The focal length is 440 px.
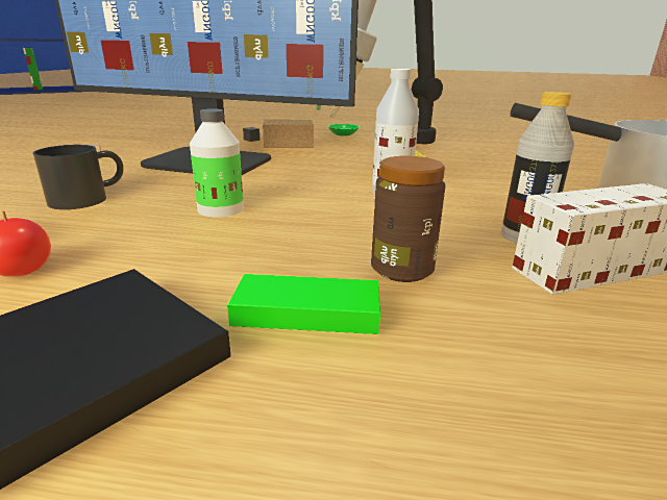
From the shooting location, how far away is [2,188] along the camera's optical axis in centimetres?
72.2

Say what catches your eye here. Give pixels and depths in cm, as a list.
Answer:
- box (305, 303): 37.5 cm
- monitor (214, 54): 79.8 cm
- bottle (395, 122): 66.2 cm

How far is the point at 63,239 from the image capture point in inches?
21.35

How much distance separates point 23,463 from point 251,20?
723 mm

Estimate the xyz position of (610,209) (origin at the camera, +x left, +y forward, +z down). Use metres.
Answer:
(-0.265, 0.420, -0.038)

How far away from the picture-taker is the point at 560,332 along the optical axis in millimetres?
383

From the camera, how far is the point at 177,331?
331mm

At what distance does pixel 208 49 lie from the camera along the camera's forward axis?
79.7cm

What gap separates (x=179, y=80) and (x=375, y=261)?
1.990 feet

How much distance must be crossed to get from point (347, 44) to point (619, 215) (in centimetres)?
49.6

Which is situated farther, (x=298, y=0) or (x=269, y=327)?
(x=298, y=0)

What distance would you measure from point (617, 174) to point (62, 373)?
2.541 ft

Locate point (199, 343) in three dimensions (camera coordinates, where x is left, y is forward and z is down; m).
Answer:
(0.097, 0.319, 0.068)

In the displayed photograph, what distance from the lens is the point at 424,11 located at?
0.98 m

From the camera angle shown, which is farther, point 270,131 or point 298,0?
point 270,131

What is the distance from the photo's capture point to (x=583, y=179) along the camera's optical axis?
83.4 cm

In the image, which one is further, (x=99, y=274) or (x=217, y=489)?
(x=99, y=274)

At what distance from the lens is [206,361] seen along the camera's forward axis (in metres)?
0.33
